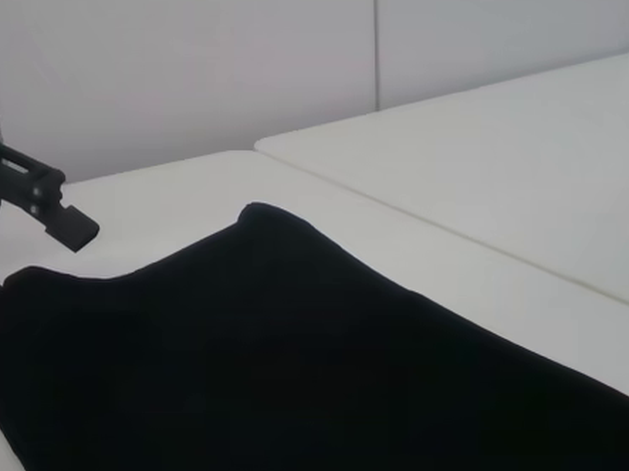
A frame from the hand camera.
how far is it the spot at pixel 63,46 to the spot at pixel 381,61
Answer in metres. 0.352 m.
Range to the spot at pixel 219,437? Answer in metres. 0.384 m.
I'd like the distance from the camera to the spot at pixel 63,46. Answer in metres. 0.783 m.
How far does the camera sit from the spot at pixel 540,335? Answer in metres. 0.458 m.
How far does the spot at pixel 112,145 lie from the point of view of this shot? Answer in metres. 0.836 m.
does the spot at pixel 381,61 sit further than 0.7 m away from the lens Yes.
what is distance of the spot at pixel 340,331 to the camera
Answer in metres. 0.471 m.
What's the 3D distance the spot at pixel 340,331 to the spot at pixel 219,437? Answer in metres. 0.111 m.
